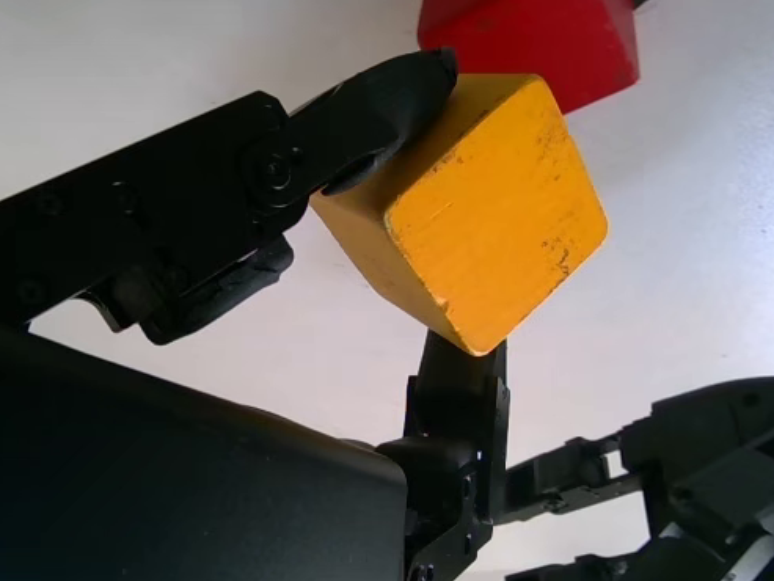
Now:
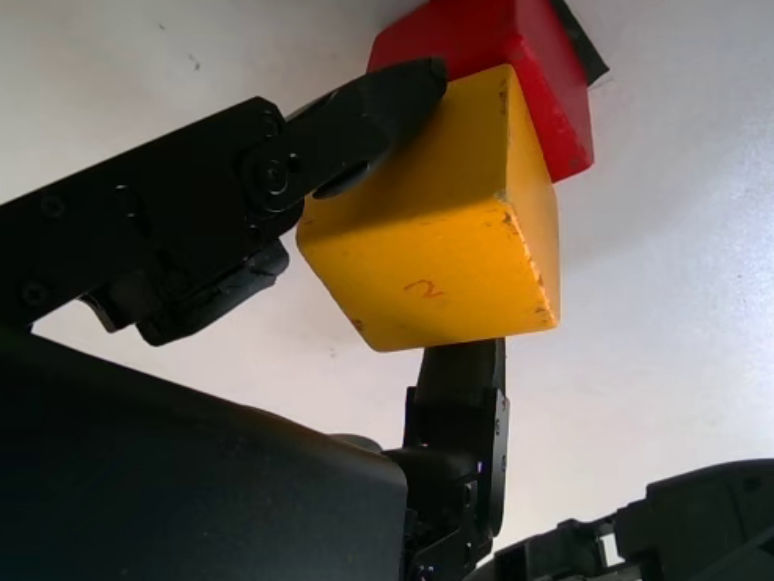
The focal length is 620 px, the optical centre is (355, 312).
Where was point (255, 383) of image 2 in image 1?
[287, 309]
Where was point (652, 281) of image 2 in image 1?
[677, 210]
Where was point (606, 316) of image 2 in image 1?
[630, 245]
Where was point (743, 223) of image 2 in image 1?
[769, 153]
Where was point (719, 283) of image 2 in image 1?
[741, 213]
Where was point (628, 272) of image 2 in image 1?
[655, 200]
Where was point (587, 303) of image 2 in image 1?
[613, 232]
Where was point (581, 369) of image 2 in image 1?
[602, 298]
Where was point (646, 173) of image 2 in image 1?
[679, 101]
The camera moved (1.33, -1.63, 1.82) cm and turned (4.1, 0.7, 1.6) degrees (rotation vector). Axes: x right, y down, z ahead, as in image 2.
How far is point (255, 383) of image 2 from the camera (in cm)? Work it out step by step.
Same point in image 1: (287, 309)
Lens distortion: small
Without the rotation = (287, 309) rotated by (-4.1, -0.7, -1.6) degrees = (280, 355)
Parallax in y = 355 - 383 = -28 px
Pixels from centre = 355 - 312 = 43 px
Depth = (focal length * move down - pixels from centre * move ahead) / parallax = (620 * (-1.63) - 43 * 1.82) / (-28) = (-1010.6 - 78.26) / (-28) = -1088.86 / (-28) = 38.9 cm
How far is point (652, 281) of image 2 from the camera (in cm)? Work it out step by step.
Same point in image 1: (677, 210)
Lens distortion: small
Without the rotation = (677, 210) rotated by (-4.1, -0.7, -1.6) degrees = (662, 247)
Parallax in y = 247 - 281 = -34 px
Pixels from centre = 247 - 312 = -65 px
Depth = (focal length * move down - pixels from centre * move ahead) / parallax = (620 * (-1.63) - (-65) * 1.82) / (-34) = (-1010.6 - (-118.3)) / (-34) = -892.3 / (-34) = 26.2 cm
